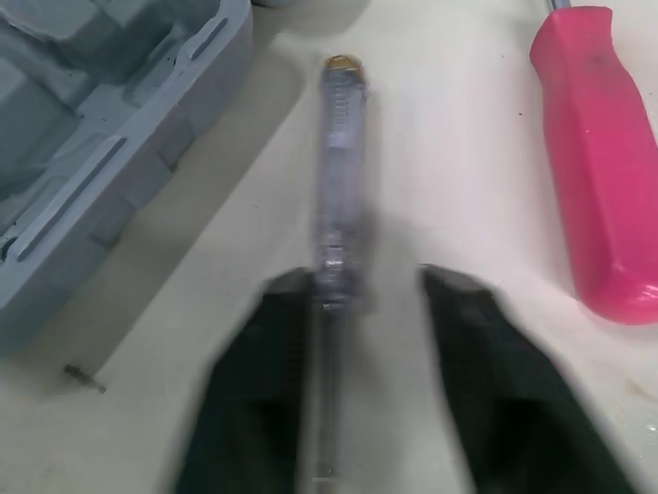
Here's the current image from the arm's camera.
Distance of the spot at pixel (410, 62) from the lens? Tell me briefly.
=> Around 12.5 centimeters.
Which is closest to the camera between the spot at pixel (139, 56) and the spot at pixel (108, 155)? Answer in a sentence.
=> The spot at pixel (108, 155) is in front.
Measure how far the spot at pixel (132, 68) and the spot at pixel (108, 155) are from each other. Tell me briefly.
=> Roughly 4.8 centimeters.
The spot at pixel (107, 307) vs the spot at pixel (132, 68): is the first one nearer the camera?
=> yes
